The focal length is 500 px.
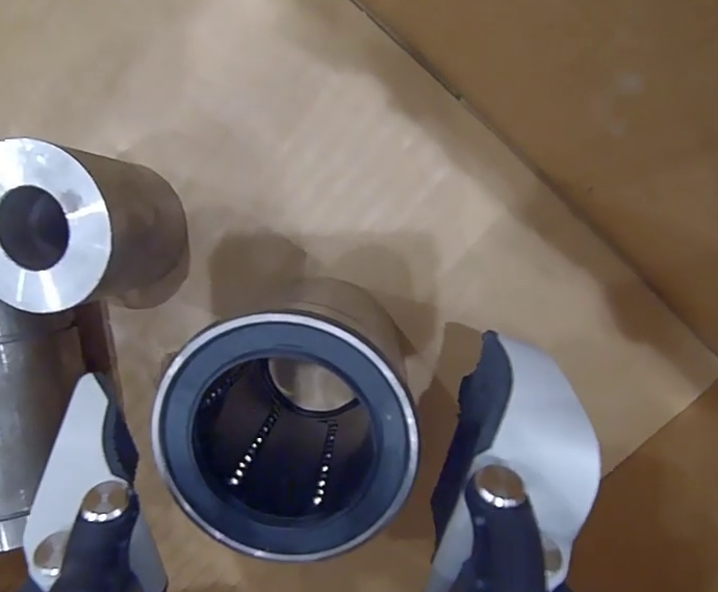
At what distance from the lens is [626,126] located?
96mm

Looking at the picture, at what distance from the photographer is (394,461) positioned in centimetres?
9.0

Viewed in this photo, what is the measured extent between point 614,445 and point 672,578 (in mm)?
48

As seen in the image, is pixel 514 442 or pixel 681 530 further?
pixel 681 530

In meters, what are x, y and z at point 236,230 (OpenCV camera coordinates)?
(-0.039, -0.020, 0.153)

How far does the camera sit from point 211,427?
3.96 inches

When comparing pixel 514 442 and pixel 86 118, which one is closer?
pixel 514 442

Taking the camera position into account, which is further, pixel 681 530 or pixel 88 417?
pixel 681 530

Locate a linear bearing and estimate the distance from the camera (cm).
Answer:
(283, 434), 13.2 cm

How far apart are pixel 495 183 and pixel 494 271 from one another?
0.081 feet

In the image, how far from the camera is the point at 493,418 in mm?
93

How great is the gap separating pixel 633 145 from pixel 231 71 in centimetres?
10.7

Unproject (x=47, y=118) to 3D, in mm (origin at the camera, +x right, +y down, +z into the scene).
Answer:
(-96, -55, 150)

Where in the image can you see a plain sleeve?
[62,231]

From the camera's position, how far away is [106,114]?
149mm

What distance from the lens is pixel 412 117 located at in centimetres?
14.8

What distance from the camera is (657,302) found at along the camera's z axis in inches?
6.00

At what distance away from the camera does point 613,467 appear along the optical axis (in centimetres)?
15.9

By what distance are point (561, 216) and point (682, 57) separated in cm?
8.0
